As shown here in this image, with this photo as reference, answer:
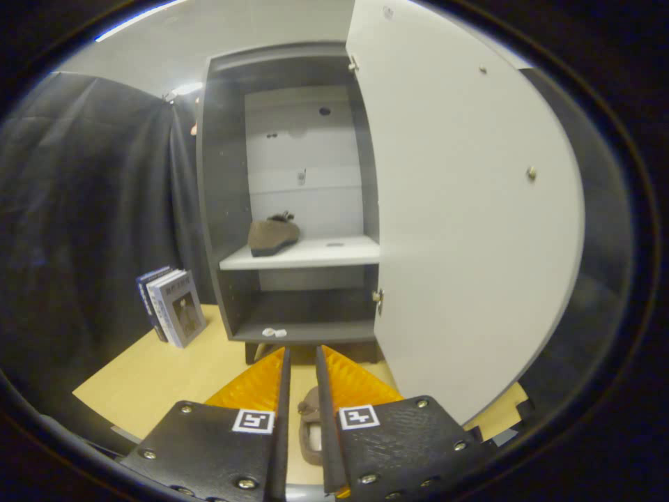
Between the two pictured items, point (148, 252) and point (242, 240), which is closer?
point (242, 240)

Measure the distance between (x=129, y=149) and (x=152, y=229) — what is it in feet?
1.366

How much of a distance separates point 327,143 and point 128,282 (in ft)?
2.921

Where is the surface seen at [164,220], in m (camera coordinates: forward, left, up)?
(0.777, 0.723, 0.162)

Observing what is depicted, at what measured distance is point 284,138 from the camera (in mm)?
630

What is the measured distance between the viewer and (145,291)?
48.0 cm

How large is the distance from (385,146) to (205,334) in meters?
0.811

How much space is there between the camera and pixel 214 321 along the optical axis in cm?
74.3

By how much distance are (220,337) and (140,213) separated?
25.04 inches

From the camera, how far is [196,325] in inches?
24.88

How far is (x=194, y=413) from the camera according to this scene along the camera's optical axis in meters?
0.052

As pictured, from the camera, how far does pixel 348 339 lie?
472mm

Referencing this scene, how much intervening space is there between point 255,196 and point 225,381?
0.618m

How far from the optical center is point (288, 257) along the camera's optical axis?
45.4 centimetres

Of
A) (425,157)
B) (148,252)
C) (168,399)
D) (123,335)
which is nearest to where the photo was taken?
(425,157)

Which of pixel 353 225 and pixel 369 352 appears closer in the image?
pixel 369 352

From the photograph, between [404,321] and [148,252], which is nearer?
[404,321]

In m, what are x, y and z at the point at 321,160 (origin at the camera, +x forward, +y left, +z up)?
(0.653, 0.031, 0.318)

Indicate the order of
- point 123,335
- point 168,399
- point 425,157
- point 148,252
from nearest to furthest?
1. point 425,157
2. point 168,399
3. point 123,335
4. point 148,252

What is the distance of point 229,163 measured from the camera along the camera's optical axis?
490 mm

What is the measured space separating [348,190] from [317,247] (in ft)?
0.843

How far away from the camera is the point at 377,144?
1.234ft

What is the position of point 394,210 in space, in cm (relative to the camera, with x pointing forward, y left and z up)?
(36.2, -9.9, 7.5)
